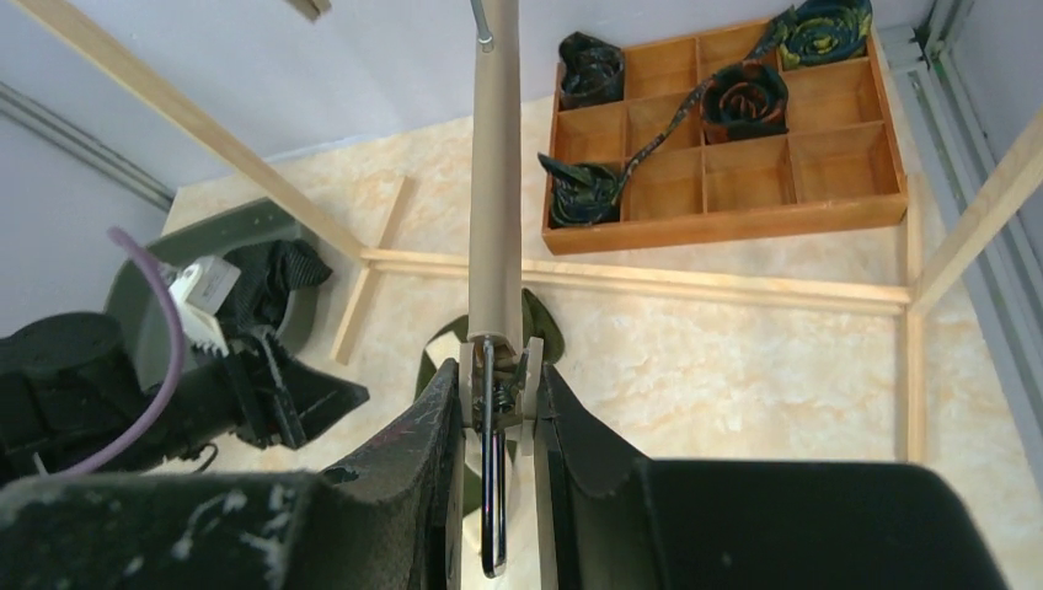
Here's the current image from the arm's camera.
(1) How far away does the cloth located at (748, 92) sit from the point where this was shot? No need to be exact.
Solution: approx. 57 cm
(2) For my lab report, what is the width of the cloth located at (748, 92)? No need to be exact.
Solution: approx. 8 cm
